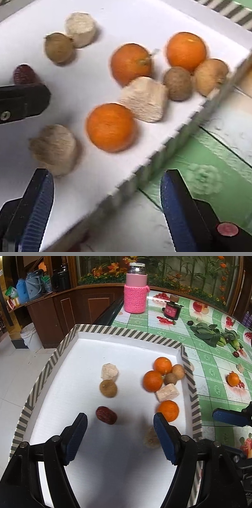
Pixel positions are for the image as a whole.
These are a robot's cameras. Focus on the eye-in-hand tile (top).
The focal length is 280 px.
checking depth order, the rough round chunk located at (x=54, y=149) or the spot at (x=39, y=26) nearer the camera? The rough round chunk located at (x=54, y=149)
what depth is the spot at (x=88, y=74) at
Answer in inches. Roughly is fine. About 9 in
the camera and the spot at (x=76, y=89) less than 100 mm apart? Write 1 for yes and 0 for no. 0
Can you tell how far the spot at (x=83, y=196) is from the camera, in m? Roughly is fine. About 0.17 m
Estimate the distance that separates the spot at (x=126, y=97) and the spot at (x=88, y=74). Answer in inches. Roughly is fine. About 2 in
